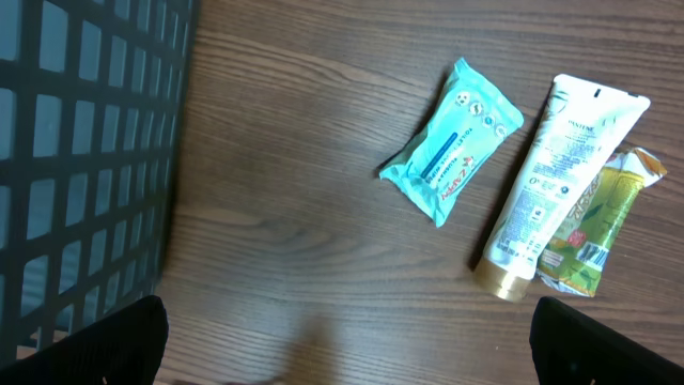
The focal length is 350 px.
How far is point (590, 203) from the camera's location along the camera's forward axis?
303mm

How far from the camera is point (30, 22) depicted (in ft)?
0.437

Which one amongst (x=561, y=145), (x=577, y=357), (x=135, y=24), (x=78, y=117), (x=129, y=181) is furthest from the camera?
(x=561, y=145)

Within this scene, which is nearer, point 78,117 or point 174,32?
point 78,117

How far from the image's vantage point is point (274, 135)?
33.6cm

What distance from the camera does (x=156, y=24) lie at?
0.229 metres

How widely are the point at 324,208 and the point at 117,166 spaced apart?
185mm

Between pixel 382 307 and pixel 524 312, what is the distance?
151mm

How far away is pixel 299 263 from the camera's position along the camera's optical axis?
35.7 centimetres

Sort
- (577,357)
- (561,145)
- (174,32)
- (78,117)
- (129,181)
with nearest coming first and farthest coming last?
(577,357), (78,117), (129,181), (174,32), (561,145)

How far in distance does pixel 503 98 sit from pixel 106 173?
1.019 feet

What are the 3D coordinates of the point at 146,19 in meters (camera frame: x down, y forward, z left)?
(-0.109, 0.215, 0.123)

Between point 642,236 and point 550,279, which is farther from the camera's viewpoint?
point 642,236

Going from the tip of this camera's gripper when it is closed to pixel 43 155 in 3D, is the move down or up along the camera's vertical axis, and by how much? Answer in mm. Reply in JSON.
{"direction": "up", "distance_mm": 50}

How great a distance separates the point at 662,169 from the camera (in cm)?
29.1

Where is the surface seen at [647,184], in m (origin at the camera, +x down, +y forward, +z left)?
(-0.008, 0.291, -0.257)

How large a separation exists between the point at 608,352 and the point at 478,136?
0.859 feet

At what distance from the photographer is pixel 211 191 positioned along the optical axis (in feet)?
1.131

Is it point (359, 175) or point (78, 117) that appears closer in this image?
point (78, 117)

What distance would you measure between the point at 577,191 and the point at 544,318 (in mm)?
268

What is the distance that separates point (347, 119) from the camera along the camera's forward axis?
0.334 meters

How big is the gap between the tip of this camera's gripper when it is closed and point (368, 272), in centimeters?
26.8

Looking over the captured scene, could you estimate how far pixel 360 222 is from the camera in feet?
1.148

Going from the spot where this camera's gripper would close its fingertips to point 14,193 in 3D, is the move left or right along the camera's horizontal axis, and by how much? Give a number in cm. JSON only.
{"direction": "left", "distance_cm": 13.2}

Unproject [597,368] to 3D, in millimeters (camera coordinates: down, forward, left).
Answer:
(34, 67, -49)

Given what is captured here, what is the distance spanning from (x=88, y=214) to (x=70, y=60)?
8.0 centimetres

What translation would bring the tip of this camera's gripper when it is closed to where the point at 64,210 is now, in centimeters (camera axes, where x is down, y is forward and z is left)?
(-2.6, 7.4, 13.7)
